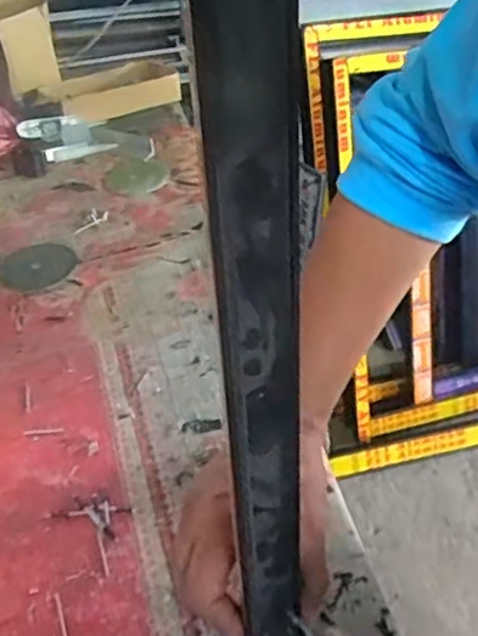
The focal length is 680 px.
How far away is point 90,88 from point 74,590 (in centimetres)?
79.0

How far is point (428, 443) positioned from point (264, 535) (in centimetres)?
112.1

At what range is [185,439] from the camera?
608 mm

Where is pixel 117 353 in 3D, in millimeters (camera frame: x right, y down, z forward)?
(-118, 32, 687)

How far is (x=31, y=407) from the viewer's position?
2.104 feet

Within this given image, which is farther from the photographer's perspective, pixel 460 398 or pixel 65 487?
pixel 460 398

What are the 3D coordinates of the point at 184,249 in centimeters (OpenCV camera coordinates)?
(-6.4, -8.2, 80.3)

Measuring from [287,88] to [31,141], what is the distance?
0.832m

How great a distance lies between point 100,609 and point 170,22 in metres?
1.592

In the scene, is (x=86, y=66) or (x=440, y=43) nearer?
(x=440, y=43)

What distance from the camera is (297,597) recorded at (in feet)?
1.534

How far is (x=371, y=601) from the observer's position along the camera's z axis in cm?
49.0

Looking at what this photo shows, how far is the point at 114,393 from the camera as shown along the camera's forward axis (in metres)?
0.648

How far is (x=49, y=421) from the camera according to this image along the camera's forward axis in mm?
628

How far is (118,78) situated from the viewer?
1.106 metres

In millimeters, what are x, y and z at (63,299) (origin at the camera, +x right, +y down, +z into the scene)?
(-187, -23, 753)

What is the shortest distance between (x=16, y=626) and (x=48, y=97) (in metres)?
0.763

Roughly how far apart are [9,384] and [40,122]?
49.2 centimetres

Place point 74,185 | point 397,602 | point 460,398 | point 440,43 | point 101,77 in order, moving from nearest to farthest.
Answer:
point 440,43
point 74,185
point 101,77
point 397,602
point 460,398

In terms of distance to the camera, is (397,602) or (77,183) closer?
(77,183)

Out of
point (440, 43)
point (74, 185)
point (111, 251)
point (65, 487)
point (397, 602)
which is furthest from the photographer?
point (397, 602)

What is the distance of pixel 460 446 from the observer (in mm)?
1481

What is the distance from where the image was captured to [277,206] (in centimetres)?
27.1
